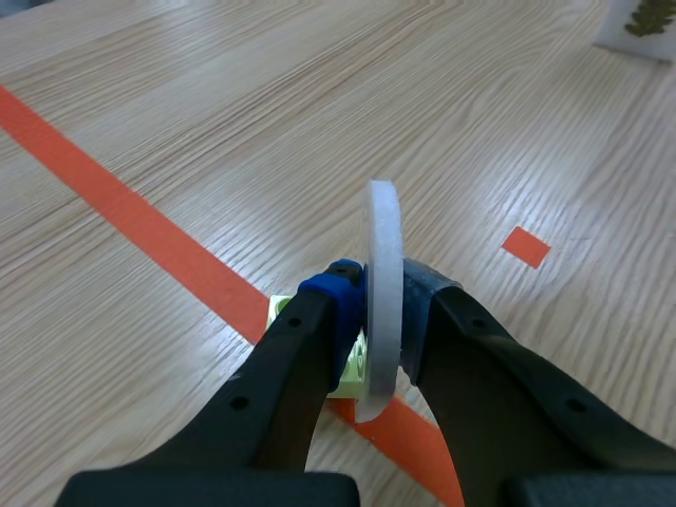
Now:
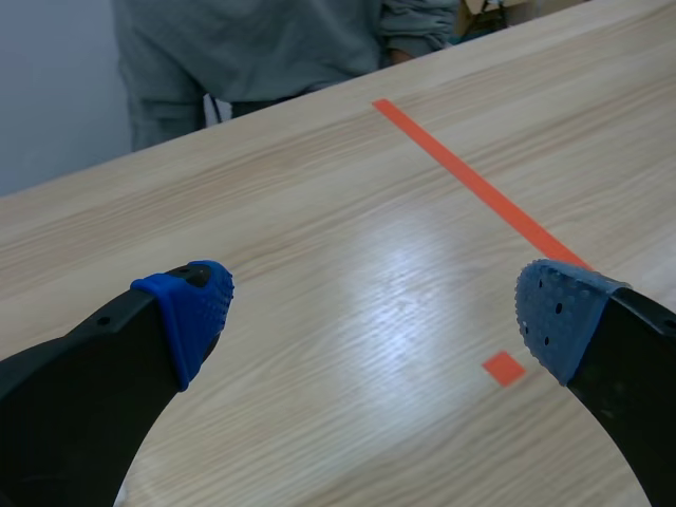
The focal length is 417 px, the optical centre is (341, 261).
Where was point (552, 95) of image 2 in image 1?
[279, 40]
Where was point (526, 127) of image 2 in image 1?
[238, 97]
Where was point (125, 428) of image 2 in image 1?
on the gripper
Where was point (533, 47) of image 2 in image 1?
out of view
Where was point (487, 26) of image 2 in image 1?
out of view
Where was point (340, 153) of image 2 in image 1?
out of view
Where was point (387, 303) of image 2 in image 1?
out of view
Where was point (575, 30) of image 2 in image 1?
out of view
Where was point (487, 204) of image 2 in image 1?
[160, 264]
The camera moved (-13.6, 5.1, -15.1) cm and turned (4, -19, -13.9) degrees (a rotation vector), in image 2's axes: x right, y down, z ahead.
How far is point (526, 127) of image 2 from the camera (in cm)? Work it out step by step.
In image 1: (238, 97)
Lens distortion: small
With the camera's turn undone = (238, 97) rotated by (-4, 19, 13.9) degrees = (415, 129)
Shift in x = 415 − 526 = -111 px
Pixels from centre = 415 − 341 = 74 px
Depth = (focal length × move right − pixels from centre × move ahead) ÷ shift = (417 × (-13.6) − 74 × (-15.1)) ÷ (-111) = (-5671.2 − (-1117.4)) ÷ (-111) = -4553.8 ÷ (-111) = 41.0 cm
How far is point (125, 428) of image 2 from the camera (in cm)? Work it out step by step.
In image 1: it moves with the camera, so can't triangulate
Estimated depth ≈ 8.0 cm
